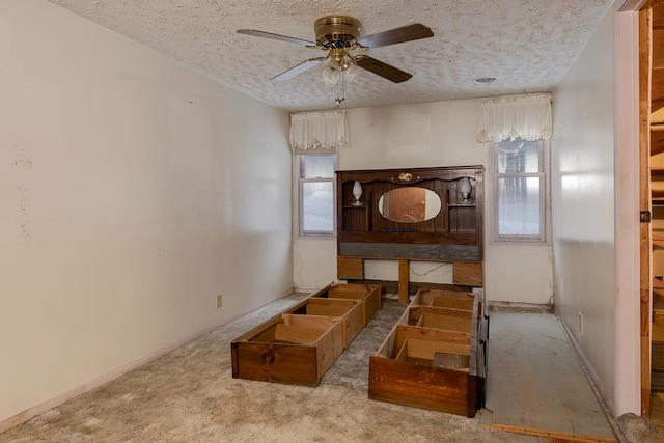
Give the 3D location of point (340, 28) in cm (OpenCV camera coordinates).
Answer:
(5, -119, 255)

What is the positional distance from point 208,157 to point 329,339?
2042 millimetres

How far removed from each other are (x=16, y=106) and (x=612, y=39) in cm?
330

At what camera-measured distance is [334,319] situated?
3240mm

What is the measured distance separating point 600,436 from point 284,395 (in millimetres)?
1677

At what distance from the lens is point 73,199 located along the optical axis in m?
2.56

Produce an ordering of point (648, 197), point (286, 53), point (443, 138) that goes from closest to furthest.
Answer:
point (648, 197) → point (286, 53) → point (443, 138)

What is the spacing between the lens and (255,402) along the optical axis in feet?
8.00

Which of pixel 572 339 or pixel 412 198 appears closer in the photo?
pixel 572 339

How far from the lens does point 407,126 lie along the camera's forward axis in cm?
505

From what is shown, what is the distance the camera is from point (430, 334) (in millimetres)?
2848

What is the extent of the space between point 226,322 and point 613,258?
10.7 ft

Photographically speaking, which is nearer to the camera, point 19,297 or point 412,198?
point 19,297

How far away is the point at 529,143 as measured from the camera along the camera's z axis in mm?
4676

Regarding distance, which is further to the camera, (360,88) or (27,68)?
(360,88)

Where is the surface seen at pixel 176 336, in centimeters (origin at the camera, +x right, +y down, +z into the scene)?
(-128, 95, 342)

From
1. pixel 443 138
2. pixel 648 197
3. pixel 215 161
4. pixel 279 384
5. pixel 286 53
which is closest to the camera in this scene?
pixel 648 197

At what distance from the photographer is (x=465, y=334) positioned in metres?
2.78

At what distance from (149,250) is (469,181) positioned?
335cm

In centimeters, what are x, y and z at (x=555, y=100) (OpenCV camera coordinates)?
(232, -126, 431)

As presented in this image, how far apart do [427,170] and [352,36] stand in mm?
2418

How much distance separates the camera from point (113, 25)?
276 centimetres

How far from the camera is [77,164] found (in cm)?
260
